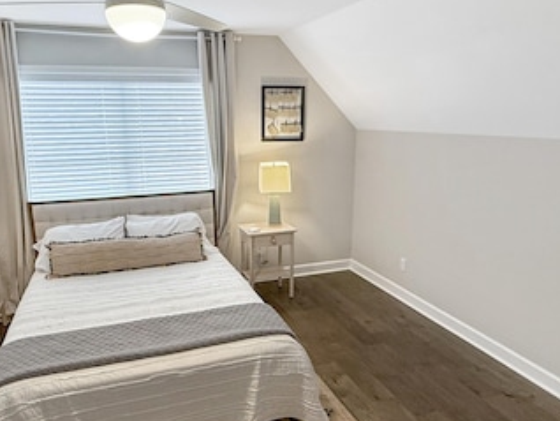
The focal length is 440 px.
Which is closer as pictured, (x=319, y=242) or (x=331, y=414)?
(x=331, y=414)

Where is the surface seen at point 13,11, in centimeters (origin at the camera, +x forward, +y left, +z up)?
(303, 183, 135)

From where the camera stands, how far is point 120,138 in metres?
3.78

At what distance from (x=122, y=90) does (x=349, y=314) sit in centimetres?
268

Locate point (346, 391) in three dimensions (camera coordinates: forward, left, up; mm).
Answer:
(2660, -392, -1107)

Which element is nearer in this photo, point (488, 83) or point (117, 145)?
point (488, 83)

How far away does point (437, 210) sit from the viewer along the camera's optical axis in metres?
3.60

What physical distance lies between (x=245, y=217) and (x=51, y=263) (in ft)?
6.03

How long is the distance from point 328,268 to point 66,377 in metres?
3.18

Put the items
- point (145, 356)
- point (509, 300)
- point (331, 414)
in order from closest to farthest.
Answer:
point (145, 356), point (331, 414), point (509, 300)

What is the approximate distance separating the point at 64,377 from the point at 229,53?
2.92 metres

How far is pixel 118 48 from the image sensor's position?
3668 millimetres

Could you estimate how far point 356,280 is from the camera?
4489 millimetres

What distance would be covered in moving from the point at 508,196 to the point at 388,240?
1370mm

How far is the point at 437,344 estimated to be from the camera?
3.25 metres

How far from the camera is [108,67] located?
3644mm

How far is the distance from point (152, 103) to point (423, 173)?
2.37 metres

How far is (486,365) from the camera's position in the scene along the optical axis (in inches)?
117

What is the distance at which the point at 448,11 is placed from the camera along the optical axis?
2.48m

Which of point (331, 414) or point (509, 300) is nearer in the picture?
point (331, 414)

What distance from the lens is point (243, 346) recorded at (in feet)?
7.18

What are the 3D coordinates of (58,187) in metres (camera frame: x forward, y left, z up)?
(3.65, 1.86, 0.18)

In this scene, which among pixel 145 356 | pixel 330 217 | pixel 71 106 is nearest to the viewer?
pixel 145 356
